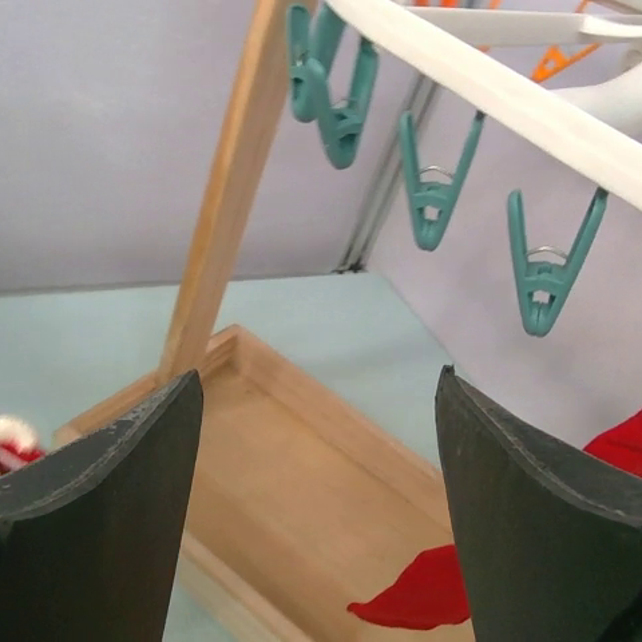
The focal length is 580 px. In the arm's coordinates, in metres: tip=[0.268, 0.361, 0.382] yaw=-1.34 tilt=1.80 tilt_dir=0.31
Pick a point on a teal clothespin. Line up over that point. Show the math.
Teal clothespin: pixel (545, 277)
Spot straight below the gripper: below the image
Offset right in the image: about 0.085 m
Offset up in the image: about 0.073 m
Image right, in the arm's axes = (cos(yaw), sin(yaw)) = (cos(-1.34), sin(-1.34)) = (0.229, -0.973)
Image up, in the arm's axes = (-sin(yaw), cos(yaw)) = (0.973, 0.229)
Move = offset right * image right + offset up * image up = 0.085 * (0.229, -0.973) + 0.073 * (0.973, 0.229) = (0.090, -0.066) m
New position = tip + move = (0.268, 0.361) + (0.090, -0.066) = (0.358, 0.295) m
Distance to move = sqrt(0.090^2 + (-0.066)^2) = 0.112 m
Lined up before moving (within 0.02 m)? 0.112 >= 0.02, so no
